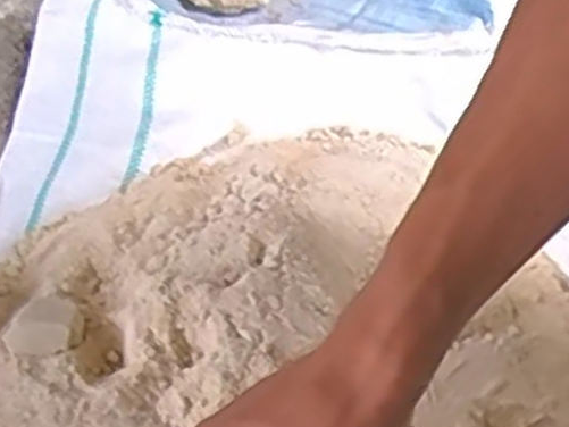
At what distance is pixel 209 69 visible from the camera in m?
0.730

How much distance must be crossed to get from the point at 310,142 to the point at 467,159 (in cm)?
35.6

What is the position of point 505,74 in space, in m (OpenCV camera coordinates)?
(0.085, -0.054, 0.370)

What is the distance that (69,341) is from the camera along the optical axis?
0.520 m

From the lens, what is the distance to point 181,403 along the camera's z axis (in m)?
0.485

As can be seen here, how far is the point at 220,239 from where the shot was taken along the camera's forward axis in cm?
56.9

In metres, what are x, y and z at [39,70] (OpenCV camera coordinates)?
(-0.200, -0.116, 0.709)

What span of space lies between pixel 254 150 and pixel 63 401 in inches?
11.42

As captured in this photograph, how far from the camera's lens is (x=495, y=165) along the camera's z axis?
0.347 metres

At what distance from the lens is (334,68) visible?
734mm

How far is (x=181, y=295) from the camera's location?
0.525 m

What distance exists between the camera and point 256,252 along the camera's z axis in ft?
1.812

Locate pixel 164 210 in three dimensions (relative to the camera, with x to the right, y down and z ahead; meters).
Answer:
(-0.084, -0.002, 0.611)

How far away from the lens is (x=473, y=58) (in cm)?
70.9

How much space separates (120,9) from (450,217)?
478 mm
